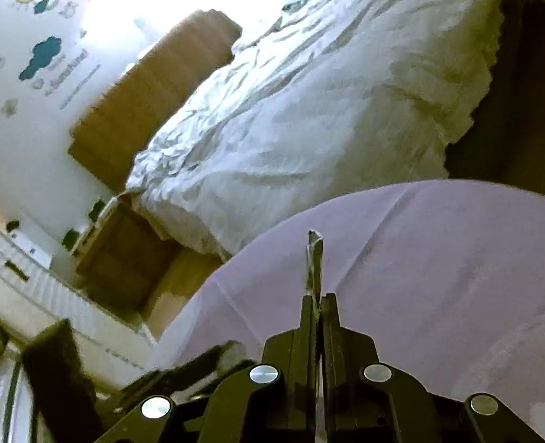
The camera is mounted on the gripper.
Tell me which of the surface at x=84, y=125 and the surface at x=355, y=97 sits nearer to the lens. The surface at x=355, y=97.
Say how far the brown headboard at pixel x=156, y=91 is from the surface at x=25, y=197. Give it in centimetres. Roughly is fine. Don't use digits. One hundred twenty-five centimetres.
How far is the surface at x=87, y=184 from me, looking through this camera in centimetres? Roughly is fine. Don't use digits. Two hundred twenty-one centimetres.
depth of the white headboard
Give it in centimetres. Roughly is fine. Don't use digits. No white headboard in this image.
